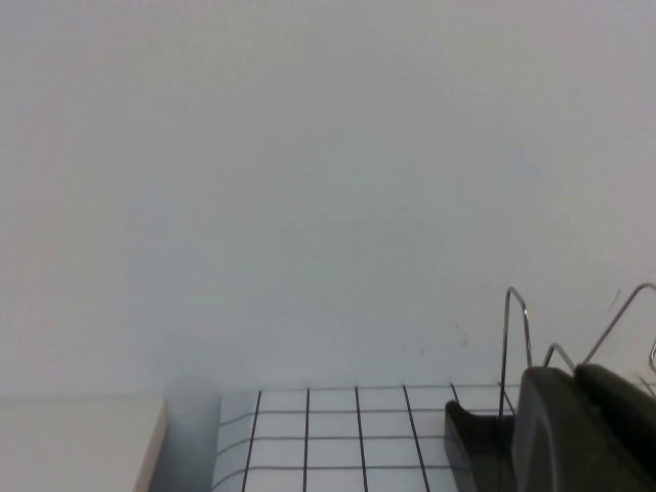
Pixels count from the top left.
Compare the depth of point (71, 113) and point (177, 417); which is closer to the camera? Point (71, 113).
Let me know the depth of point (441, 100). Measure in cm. Approx. 53.4 centimetres.
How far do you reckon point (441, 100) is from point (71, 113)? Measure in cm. Approx. 31.4 centimetres.
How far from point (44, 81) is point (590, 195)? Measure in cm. Approx. 48.7 centimetres.
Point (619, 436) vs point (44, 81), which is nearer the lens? Point (619, 436).
